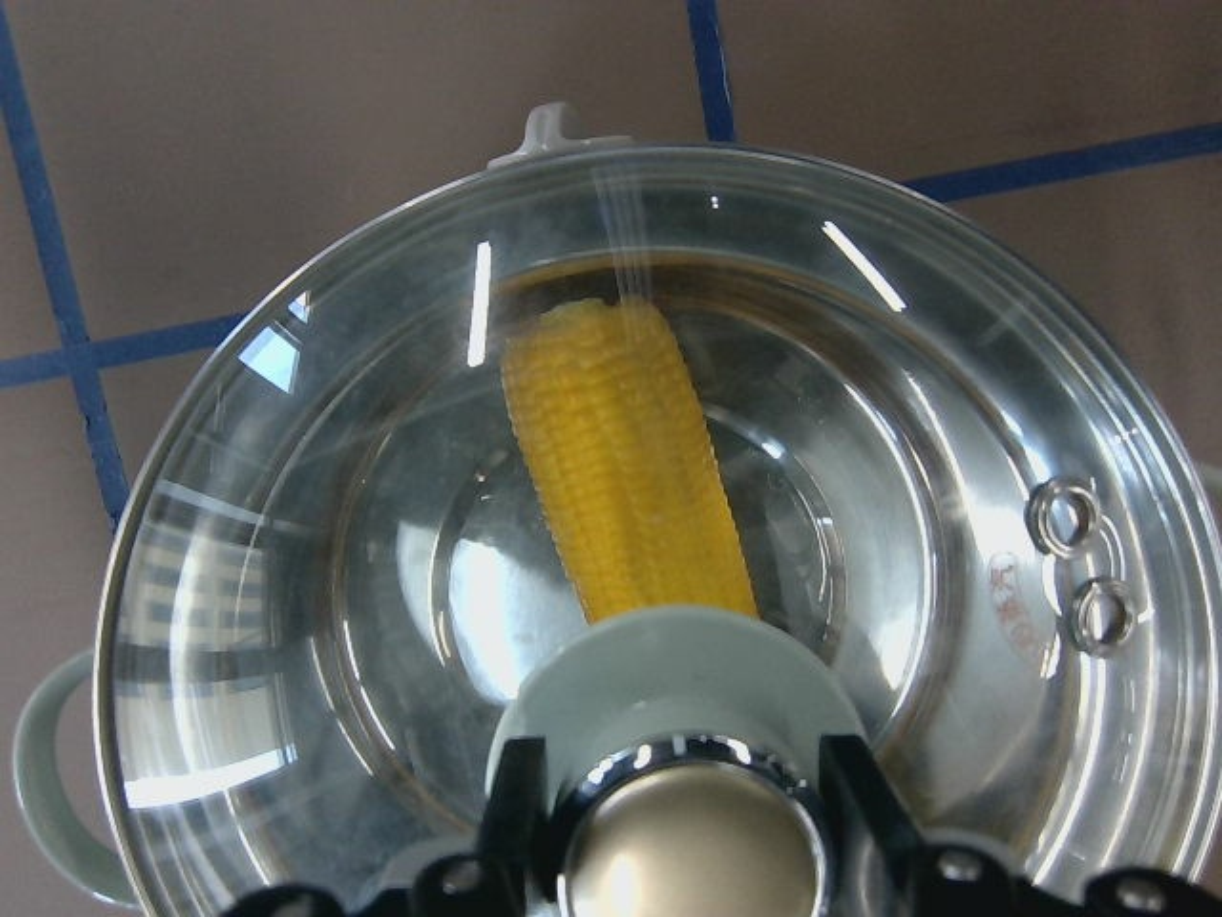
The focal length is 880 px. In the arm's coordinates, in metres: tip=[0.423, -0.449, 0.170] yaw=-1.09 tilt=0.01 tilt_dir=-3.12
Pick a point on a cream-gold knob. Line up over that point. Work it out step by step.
Cream-gold knob: pixel (695, 841)
Going straight down, the gripper lands at: (682, 784)
Gap right in the picture ≈ 0.001 m
Gap up in the picture ≈ 0.004 m
Picture right, in the arm's axes = (cos(yaw), sin(yaw)) = (cos(-1.09), sin(-1.09)) = (0.462, -0.887)
Picture up, in the arm's axes = (-sin(yaw), cos(yaw)) = (0.887, 0.462)
Move = gap right × picture right + gap up × picture up = 0.001 × (0.462, -0.887) + 0.004 × (0.887, 0.462) = (0.004, 0.001) m
New position = tip + move = (0.423, -0.449) + (0.004, 0.001) = (0.427, -0.448) m
Length of the move = √(0.004² + 0.001²) = 0.004 m
Lined up before moving (within 0.02 m)? 0.004 < 0.02, so yes
